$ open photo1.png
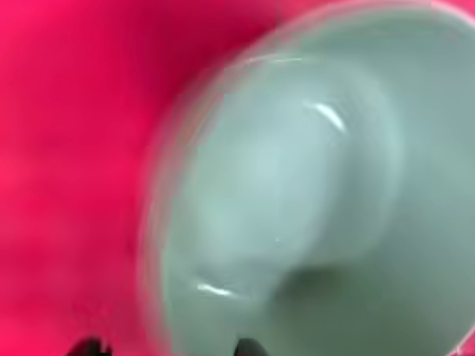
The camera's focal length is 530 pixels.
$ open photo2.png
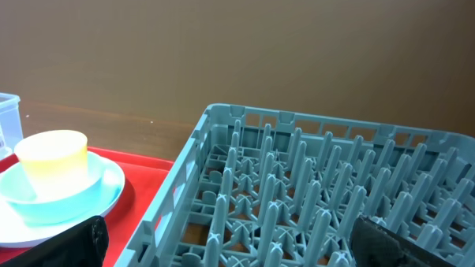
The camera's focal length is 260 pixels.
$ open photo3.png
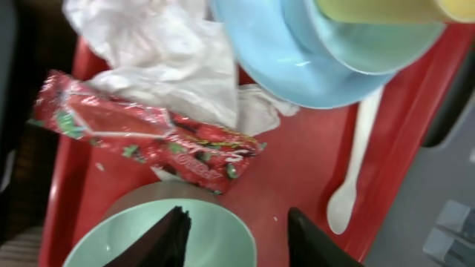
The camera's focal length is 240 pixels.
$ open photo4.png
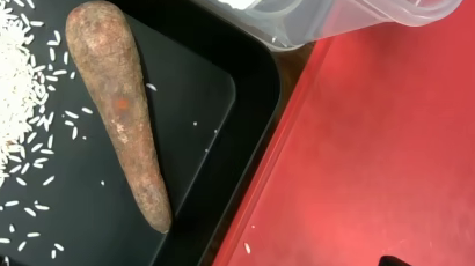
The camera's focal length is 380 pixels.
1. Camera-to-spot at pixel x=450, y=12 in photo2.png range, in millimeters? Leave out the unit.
477
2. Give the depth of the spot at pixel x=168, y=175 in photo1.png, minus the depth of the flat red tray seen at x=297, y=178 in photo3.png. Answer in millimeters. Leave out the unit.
-57
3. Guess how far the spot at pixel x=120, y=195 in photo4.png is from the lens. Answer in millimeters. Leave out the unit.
205
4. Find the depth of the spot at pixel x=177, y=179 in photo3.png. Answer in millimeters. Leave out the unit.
174
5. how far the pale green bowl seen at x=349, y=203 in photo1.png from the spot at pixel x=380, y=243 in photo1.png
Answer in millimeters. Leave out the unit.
18
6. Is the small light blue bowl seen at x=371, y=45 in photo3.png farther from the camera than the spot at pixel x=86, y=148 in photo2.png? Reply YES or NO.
NO.
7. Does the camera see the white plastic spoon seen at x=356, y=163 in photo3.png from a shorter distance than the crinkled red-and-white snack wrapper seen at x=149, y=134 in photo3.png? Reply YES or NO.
NO.
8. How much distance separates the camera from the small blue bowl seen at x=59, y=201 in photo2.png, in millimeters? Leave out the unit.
284
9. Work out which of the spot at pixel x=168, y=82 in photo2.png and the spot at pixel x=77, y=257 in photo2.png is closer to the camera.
spot at pixel x=77, y=257 in photo2.png
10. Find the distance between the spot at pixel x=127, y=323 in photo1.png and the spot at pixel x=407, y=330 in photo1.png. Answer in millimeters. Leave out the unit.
92
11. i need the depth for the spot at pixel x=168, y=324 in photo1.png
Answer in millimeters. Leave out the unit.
162
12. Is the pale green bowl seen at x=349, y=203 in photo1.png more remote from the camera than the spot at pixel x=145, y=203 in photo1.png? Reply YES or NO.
YES.
